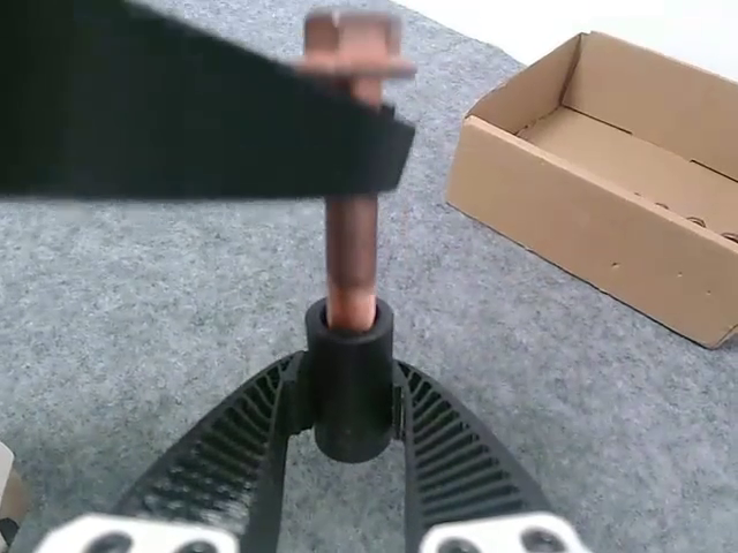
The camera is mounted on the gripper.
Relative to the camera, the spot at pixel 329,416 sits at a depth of 0.122 m.
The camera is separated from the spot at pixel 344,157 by 0.086 m.
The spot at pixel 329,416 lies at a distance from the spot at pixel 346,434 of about 0.007 m.
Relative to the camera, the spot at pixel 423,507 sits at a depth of 0.084 m.
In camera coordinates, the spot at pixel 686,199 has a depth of 0.388 m.
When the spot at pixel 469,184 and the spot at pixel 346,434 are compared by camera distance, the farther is the spot at pixel 469,184.
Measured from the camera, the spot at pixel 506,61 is 0.507 m away.
